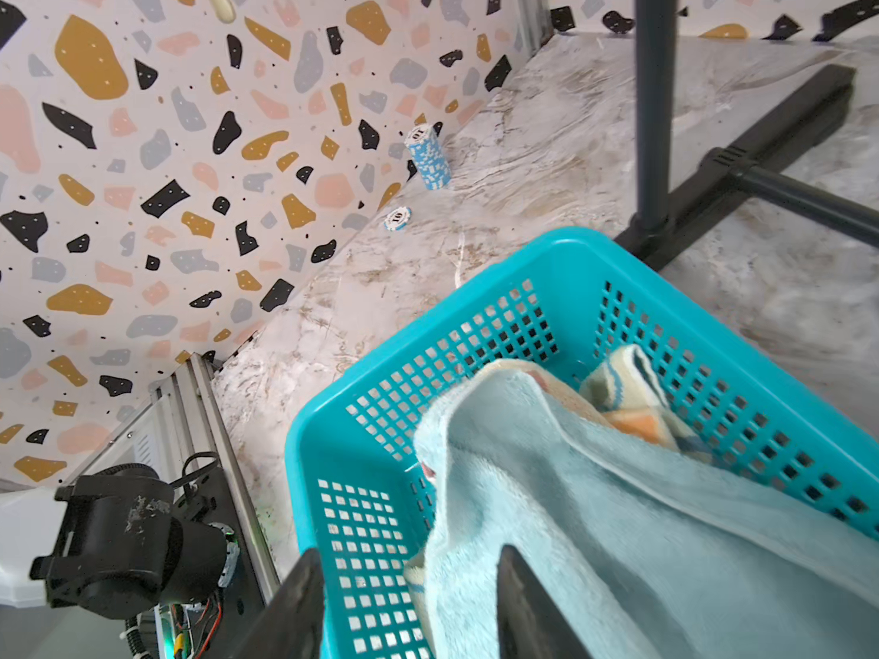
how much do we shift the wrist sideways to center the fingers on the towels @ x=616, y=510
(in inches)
right: 3.8
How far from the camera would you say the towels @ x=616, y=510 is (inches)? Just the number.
7.3
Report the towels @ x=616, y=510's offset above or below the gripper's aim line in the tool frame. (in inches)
down: 2.4
